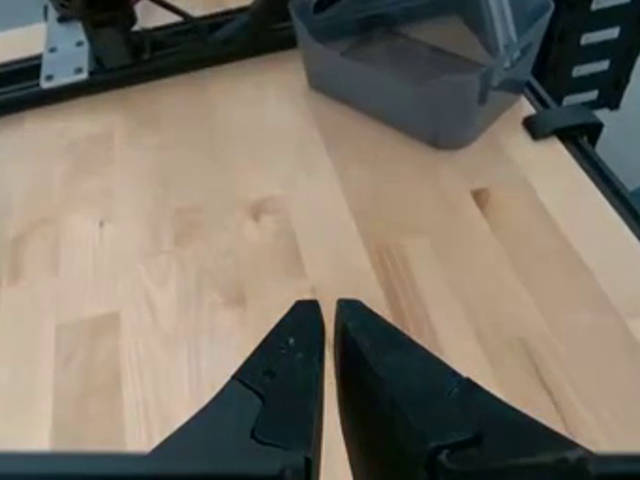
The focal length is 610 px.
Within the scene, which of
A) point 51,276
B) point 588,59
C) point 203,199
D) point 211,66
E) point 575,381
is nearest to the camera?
point 575,381

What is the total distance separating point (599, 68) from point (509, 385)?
0.521 m

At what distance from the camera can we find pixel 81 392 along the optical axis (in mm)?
395

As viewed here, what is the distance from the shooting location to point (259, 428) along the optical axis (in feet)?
0.205

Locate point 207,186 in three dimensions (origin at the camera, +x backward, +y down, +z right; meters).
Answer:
(-0.513, -0.046, -0.097)

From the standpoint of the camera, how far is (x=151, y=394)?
1.284 feet

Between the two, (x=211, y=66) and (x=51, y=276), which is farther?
(x=211, y=66)

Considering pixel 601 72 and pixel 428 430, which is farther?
pixel 601 72

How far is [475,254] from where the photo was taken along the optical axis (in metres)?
0.446

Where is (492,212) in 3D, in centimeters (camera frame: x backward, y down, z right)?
(-47.1, -2.1, 12.9)

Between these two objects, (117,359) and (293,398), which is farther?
(117,359)

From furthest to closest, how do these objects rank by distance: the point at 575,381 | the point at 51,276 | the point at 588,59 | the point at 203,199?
the point at 588,59, the point at 203,199, the point at 51,276, the point at 575,381

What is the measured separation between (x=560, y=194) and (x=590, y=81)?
0.355 m

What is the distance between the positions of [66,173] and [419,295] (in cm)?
33.4

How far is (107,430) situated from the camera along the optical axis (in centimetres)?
37.7

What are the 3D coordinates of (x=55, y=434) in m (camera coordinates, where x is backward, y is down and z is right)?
(-0.377, 0.125, -0.170)

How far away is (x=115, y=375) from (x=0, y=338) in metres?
0.101

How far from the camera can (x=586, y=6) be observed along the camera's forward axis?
2.225ft

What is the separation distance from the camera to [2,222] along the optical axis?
50.4 cm

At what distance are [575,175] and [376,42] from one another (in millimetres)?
246

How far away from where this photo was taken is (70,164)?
1.789 feet

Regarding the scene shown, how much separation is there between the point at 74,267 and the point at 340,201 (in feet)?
0.714

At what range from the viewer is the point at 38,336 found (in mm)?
426
